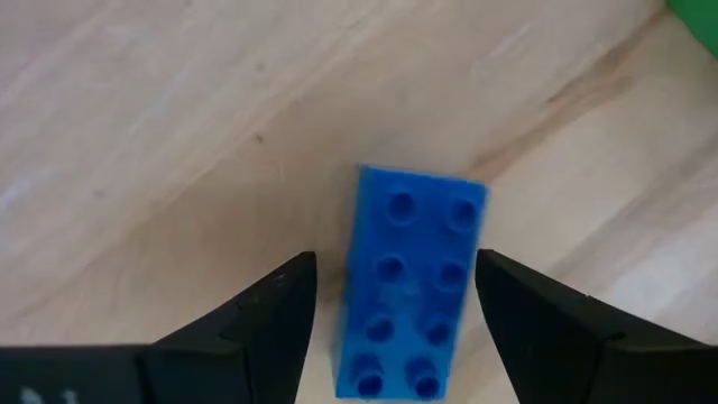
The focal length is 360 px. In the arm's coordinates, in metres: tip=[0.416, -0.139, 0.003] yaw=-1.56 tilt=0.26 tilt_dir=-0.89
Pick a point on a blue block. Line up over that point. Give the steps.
Blue block: at (420, 209)
Where the gripper would land: (395, 269)
Gap right in the picture ~ 0.002 m
Gap up in the picture ~ 0.021 m
Picture right, in the arm's axes = (cos(yaw), sin(yaw)) = (cos(-1.56), sin(-1.56)) = (0.011, -1.000)
Picture up, in the arm's axes = (-sin(yaw), cos(yaw)) = (1.000, 0.011)
Move = gap right * picture right + gap up * picture up = 0.002 * (0.011, -1.000) + 0.021 * (1.000, 0.011) = (0.021, -0.002) m
Goal = tip + move = (0.416, -0.139) + (0.021, -0.002) = (0.437, -0.141) m
Length of the move = sqrt(0.021**2 + (-0.002)**2) = 0.021 m
Already lined up (within 0.02 m)? 0.021 >= 0.02, so no
